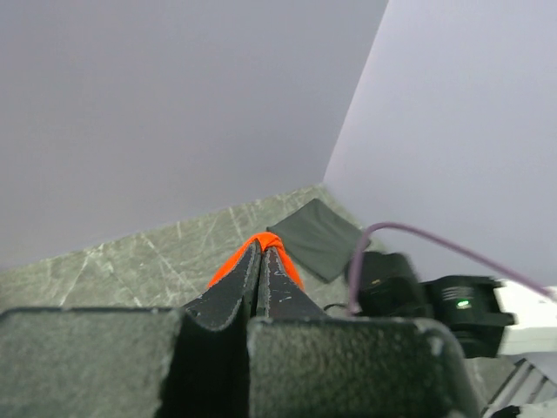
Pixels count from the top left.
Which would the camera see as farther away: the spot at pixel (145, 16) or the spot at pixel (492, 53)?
spot at pixel (492, 53)
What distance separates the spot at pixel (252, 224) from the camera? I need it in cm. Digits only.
90.7
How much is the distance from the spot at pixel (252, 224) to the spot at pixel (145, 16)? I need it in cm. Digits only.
52.8
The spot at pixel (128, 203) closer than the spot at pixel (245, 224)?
yes
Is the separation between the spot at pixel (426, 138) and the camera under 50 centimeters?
no
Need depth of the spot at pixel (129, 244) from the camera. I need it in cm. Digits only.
76.8
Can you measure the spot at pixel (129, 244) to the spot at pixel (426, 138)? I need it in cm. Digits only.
73.9
